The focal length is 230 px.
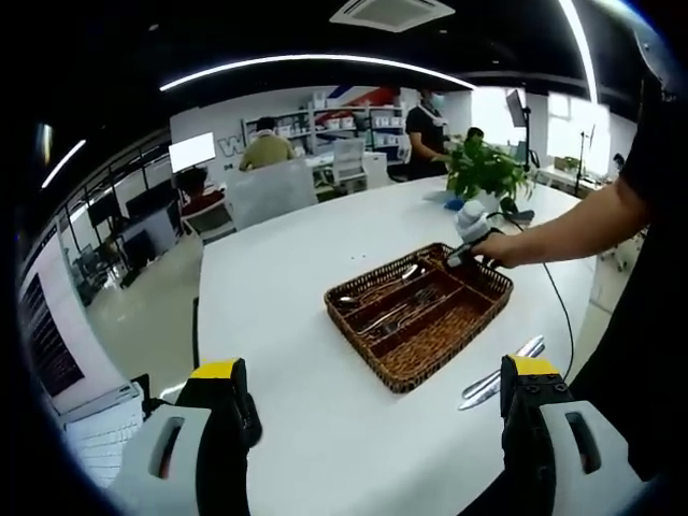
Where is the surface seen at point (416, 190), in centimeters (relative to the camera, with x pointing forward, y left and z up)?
(121.6, -29.1, 41.9)

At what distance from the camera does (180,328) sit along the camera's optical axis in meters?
1.497

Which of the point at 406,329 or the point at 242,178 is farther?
the point at 242,178

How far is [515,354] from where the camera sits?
13.17 inches

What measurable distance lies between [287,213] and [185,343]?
143.4 centimetres

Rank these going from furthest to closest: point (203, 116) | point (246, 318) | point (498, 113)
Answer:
point (498, 113) → point (203, 116) → point (246, 318)

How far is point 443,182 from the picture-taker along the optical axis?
138.9cm

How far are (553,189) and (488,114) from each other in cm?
421.6

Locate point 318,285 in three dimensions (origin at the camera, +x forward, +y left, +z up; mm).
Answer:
(566, 117, -52)

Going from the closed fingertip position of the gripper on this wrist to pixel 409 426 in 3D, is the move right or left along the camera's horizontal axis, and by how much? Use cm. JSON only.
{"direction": "right", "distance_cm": 6.6}

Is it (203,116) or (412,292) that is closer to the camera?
(412,292)

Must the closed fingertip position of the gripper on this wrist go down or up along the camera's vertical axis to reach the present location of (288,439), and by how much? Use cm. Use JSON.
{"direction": "down", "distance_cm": 20.7}

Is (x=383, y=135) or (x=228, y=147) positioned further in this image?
(x=383, y=135)

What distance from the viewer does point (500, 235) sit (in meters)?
0.407

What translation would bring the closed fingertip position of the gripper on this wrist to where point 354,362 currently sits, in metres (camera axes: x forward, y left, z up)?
(0.246, 0.016, -0.120)

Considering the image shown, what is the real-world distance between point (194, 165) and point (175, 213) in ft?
6.020

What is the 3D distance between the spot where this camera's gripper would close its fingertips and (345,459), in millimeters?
239

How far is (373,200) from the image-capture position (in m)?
1.113

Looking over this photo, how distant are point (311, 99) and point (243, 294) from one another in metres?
5.643

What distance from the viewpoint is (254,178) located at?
1008 mm

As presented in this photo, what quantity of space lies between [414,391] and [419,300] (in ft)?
0.705

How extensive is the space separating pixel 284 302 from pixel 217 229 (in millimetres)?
1659

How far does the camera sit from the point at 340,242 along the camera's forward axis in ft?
2.475

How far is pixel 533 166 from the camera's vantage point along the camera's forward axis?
2.344 metres

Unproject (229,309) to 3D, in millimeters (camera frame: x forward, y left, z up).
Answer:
(502, 348, -113)

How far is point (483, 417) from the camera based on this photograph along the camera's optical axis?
252mm

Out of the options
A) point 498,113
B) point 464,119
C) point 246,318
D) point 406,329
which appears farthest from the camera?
point 464,119
